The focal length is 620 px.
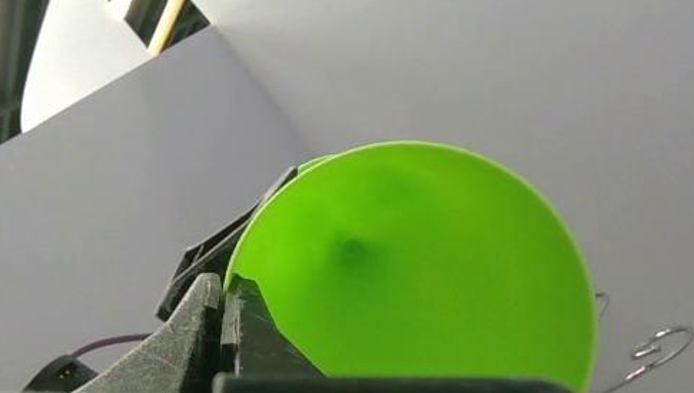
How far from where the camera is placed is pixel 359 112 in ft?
2.995

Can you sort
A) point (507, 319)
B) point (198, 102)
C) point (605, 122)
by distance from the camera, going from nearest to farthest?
point (507, 319) → point (605, 122) → point (198, 102)

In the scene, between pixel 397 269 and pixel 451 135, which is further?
pixel 451 135

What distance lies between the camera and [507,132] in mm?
751

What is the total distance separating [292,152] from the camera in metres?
1.033

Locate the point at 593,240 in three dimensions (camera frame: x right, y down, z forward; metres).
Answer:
(0.276, 0.052, 0.755)

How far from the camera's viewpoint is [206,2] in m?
1.029

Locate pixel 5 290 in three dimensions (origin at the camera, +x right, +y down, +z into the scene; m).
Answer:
(-0.462, 0.128, 0.778)

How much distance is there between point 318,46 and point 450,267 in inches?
29.46

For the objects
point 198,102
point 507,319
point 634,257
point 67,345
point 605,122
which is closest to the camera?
point 507,319

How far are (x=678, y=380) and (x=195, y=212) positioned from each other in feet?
2.175

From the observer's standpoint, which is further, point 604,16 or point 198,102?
point 198,102

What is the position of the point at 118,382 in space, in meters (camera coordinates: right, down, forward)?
(-0.031, 0.025, 0.080)

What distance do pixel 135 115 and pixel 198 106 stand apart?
10.4 centimetres

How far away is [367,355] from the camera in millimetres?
184

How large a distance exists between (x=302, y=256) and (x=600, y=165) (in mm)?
573

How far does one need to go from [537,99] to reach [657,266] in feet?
0.722

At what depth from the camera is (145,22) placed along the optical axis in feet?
11.602

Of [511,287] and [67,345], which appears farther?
[67,345]

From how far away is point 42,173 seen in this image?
0.845m

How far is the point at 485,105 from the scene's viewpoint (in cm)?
74.9

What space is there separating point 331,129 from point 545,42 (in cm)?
40.2

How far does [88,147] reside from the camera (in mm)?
886
